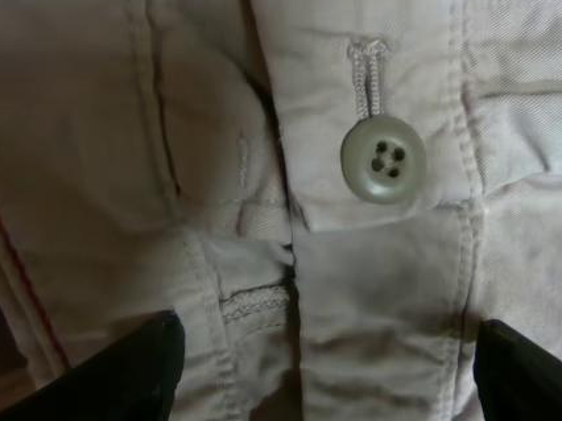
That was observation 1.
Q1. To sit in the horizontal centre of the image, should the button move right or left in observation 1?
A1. left

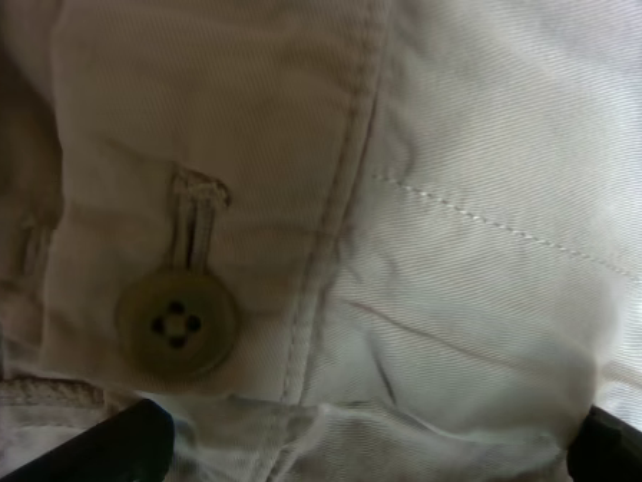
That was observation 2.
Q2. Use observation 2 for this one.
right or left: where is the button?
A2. left

